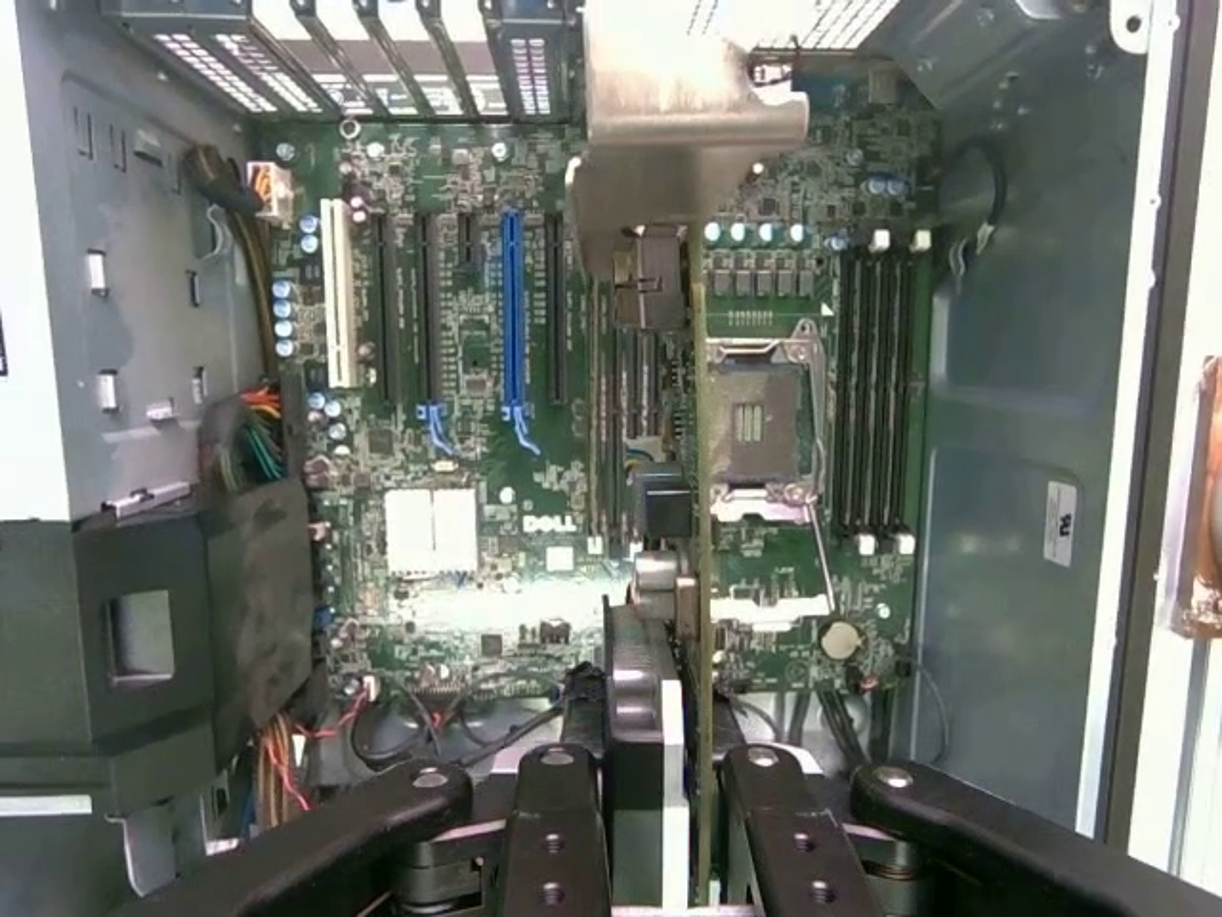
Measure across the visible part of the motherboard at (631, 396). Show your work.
True span: about 30.3 cm
Edges: (306, 409), (922, 386)
Span in the image = sqrt((922 - 306)^2 + (409 - 386)^2) = 616 px
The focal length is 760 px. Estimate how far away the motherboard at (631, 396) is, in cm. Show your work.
Depth = focal length * true span / span in the image = 760 * 30.3 / 616 = 37.4 cm
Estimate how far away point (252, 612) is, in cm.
29.2
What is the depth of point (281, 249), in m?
0.355
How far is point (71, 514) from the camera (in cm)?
22.6
